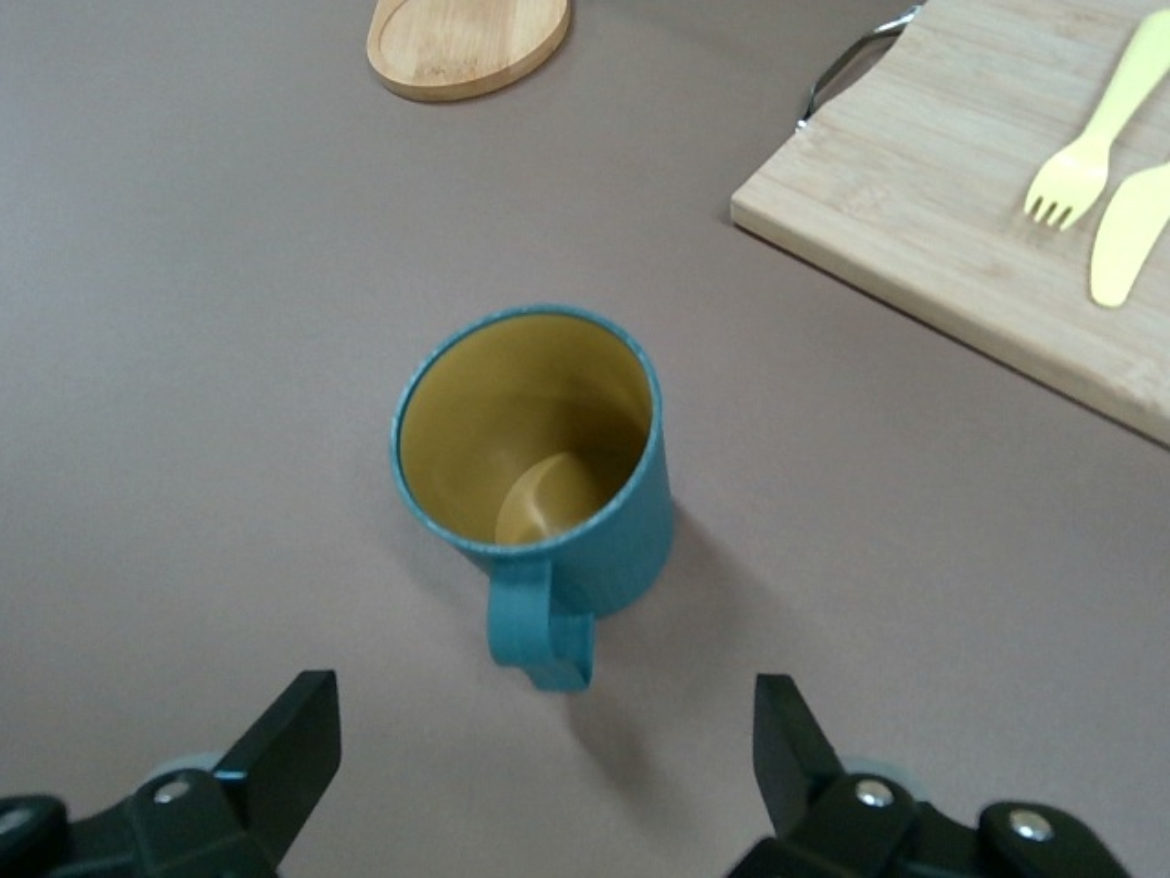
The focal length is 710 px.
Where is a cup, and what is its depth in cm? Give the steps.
Position in the image: (525, 430)
Edges: (468, 328), (627, 606)
Span in pixels = √((627 − 468)² + (606 − 328)²) = 320 px
Real span ≈ 11.8 cm
Distance from the camera = focal length × real span / span in pixels = 710 × 11.8 / 320 = 26.2 cm
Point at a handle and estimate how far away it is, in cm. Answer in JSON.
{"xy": [534, 639], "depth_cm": 19.8}
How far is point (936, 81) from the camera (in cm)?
35.5
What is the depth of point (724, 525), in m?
0.285
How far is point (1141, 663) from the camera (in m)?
0.238
